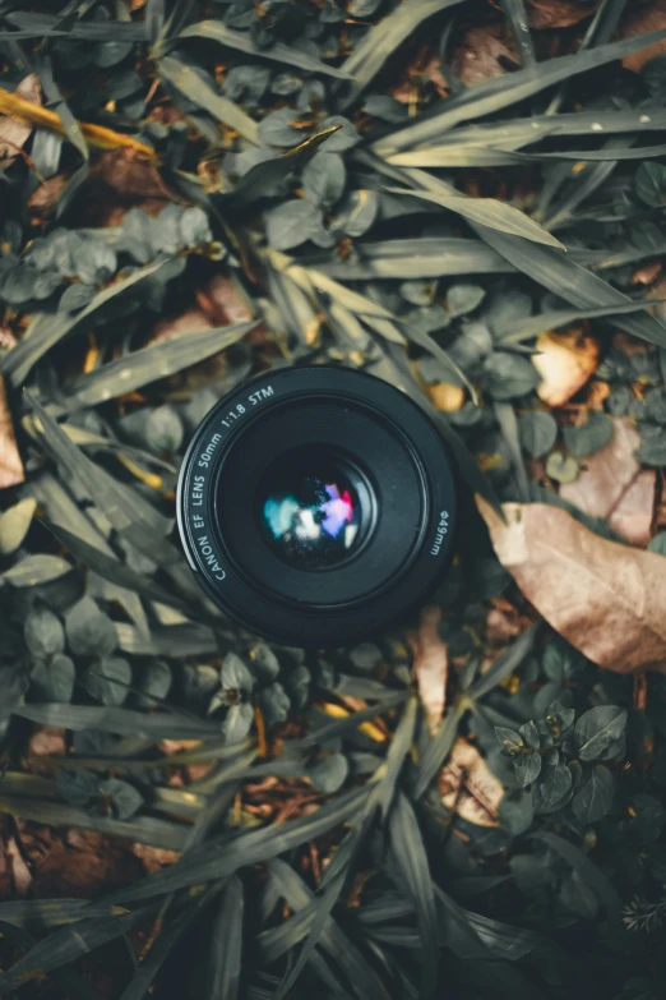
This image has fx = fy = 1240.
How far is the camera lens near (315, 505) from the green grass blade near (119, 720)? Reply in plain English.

The camera lens near (315, 505) and the green grass blade near (119, 720) sit about 75 millimeters from each other.

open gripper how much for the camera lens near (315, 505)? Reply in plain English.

Measured across, the camera lens near (315, 505) comes to 69 millimeters.

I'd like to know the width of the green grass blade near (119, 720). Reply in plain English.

The physical width of the green grass blade near (119, 720) comes out to 7 millimeters.

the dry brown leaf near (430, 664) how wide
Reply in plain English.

Measured across, the dry brown leaf near (430, 664) comes to 9 millimeters.

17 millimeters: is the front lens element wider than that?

Yes

